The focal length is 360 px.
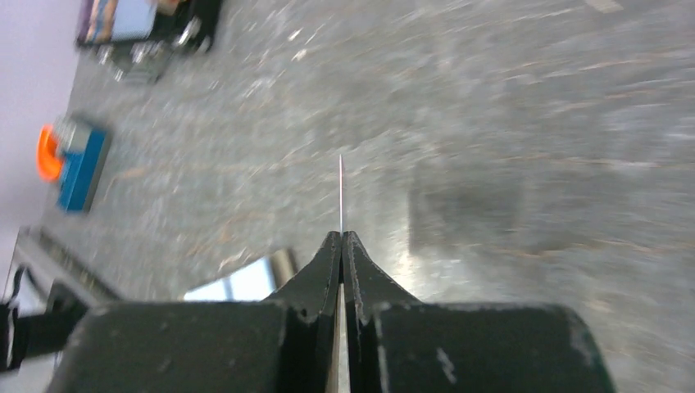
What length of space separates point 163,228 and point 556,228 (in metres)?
0.408

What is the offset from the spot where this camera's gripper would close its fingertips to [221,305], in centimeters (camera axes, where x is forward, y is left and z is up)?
(-11.5, 1.1, 0.7)

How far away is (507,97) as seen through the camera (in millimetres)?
236

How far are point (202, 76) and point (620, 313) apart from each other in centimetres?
44.4

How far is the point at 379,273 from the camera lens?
0.097 metres

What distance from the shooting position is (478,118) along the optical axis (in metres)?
0.245

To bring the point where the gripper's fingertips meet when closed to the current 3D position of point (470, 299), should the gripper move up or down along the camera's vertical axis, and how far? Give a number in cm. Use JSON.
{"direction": "down", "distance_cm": 5.1}

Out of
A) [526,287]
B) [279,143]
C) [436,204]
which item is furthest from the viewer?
[279,143]

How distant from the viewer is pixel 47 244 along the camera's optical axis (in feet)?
1.978

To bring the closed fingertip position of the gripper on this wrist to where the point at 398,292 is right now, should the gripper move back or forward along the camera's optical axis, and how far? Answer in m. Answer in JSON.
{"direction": "back", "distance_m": 0.066}

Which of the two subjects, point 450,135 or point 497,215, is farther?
point 450,135

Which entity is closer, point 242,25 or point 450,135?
point 450,135

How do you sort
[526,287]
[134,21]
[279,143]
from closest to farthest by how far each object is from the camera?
[526,287] → [279,143] → [134,21]

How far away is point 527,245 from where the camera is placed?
0.221 metres

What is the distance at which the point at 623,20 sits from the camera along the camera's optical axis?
0.207 meters

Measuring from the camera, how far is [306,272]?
0.097m

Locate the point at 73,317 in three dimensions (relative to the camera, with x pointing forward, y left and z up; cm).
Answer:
(48.2, 37.5, -16.4)

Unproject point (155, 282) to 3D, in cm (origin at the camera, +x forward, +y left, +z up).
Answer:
(42.4, 23.0, -10.1)

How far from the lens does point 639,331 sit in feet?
0.619

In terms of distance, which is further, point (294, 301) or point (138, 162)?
point (138, 162)

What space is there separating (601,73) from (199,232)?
379 mm

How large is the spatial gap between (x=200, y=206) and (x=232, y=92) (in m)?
0.130

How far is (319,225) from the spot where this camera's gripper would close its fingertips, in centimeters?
15.8

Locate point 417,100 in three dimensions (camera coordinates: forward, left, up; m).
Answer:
(0.270, -0.055, 0.075)

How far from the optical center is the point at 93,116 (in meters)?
0.556

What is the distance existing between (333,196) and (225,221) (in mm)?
136

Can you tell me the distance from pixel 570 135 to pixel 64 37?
806 mm
